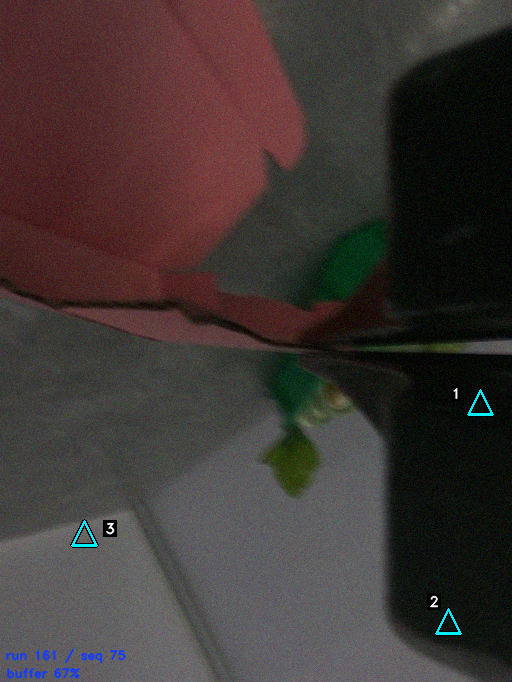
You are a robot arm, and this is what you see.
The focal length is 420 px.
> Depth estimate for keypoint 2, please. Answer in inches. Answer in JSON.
{"estimate_in": 1.2}
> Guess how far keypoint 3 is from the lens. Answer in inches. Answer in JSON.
{"estimate_in": 26.2}
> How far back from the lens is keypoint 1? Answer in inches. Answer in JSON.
{"estimate_in": 1.6}
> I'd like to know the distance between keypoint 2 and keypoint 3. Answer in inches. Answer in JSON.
{"estimate_in": 29.7}
